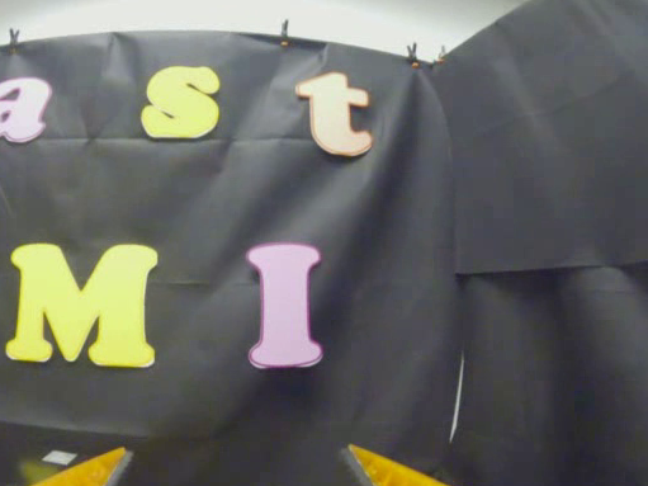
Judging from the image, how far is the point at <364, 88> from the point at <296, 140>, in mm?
303 mm

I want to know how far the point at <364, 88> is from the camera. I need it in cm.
108.6 cm

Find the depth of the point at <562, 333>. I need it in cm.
71.7 cm

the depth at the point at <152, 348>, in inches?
31.2 in

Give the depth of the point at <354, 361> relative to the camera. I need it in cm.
89.4 cm

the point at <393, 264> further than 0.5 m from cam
Yes

